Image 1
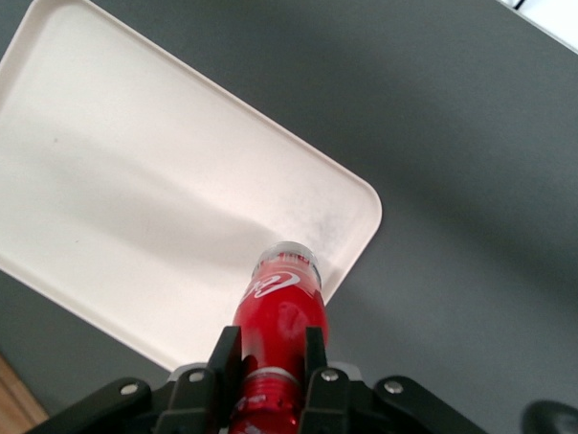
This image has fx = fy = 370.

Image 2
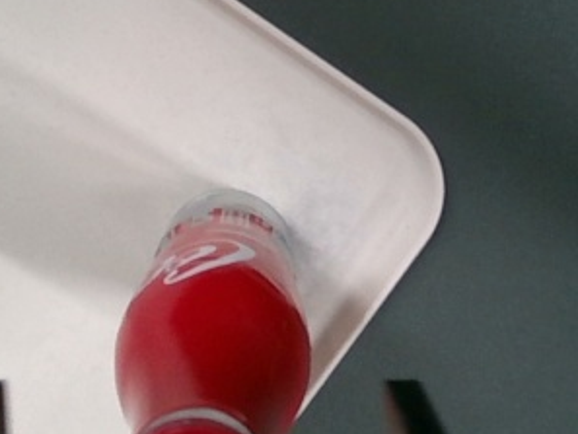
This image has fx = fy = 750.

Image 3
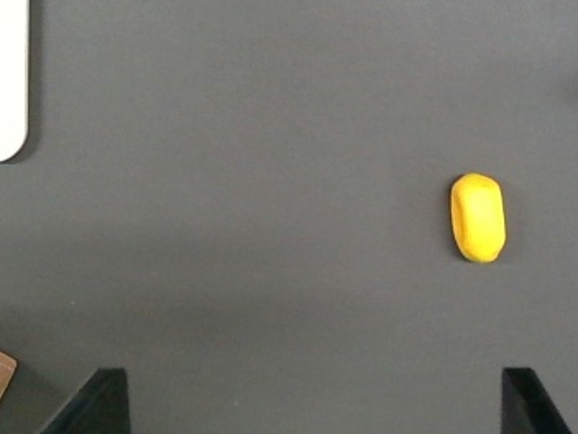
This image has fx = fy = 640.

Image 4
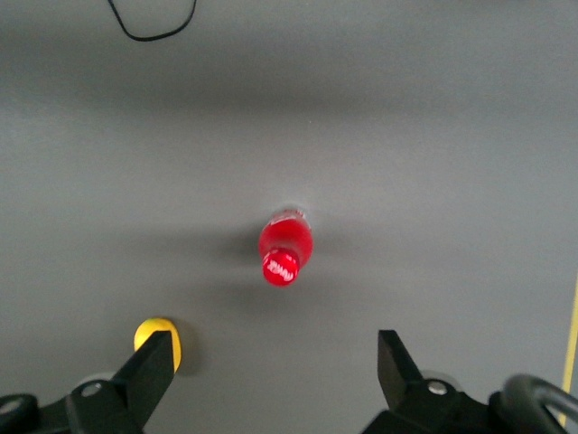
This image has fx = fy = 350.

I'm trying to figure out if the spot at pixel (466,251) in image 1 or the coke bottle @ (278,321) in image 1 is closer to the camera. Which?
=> The coke bottle @ (278,321) in image 1
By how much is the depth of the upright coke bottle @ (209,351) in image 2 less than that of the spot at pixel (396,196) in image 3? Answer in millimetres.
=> 425 millimetres
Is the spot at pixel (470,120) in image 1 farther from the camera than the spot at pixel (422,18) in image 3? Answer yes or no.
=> No
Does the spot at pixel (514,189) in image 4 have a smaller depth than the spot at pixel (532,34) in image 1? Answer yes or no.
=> No
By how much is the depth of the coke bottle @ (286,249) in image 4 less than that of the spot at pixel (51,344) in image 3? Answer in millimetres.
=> 397 millimetres
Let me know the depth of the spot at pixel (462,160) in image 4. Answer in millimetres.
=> 423 millimetres
